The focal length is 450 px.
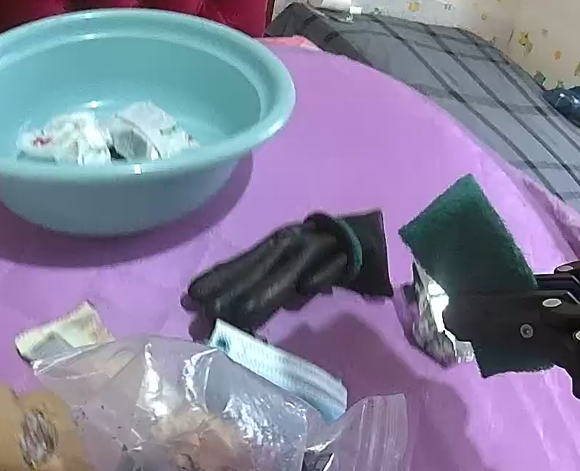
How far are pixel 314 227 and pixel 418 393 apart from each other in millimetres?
134

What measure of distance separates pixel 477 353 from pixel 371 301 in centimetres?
16.0

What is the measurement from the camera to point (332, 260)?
28.8 cm

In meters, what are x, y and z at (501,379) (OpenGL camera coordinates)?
(0.170, -0.100, -0.308)

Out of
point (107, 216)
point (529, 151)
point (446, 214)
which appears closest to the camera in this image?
point (446, 214)

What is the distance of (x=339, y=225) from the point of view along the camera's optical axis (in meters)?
0.298

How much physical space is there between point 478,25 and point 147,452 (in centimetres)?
230.9

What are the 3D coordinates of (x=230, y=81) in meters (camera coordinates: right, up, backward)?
(-0.047, 0.140, -0.381)

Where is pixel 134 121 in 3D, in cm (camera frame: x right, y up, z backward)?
(-12.2, 9.9, -34.5)

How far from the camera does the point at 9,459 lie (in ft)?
0.485

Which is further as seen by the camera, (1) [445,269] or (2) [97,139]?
(2) [97,139]

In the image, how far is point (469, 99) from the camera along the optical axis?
1287mm

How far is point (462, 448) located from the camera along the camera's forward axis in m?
0.261

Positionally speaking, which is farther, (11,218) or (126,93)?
(126,93)

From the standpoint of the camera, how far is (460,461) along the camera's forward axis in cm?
25.4

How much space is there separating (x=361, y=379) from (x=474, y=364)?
10.1 centimetres

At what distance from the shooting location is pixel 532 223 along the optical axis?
0.462 meters

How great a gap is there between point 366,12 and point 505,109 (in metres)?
0.590

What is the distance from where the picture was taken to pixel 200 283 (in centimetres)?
26.5

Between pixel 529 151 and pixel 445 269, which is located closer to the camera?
pixel 445 269

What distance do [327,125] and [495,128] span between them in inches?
37.56

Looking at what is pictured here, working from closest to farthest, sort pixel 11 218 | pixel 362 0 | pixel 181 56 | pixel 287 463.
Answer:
pixel 287 463 < pixel 11 218 < pixel 181 56 < pixel 362 0

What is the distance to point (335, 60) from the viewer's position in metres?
0.600
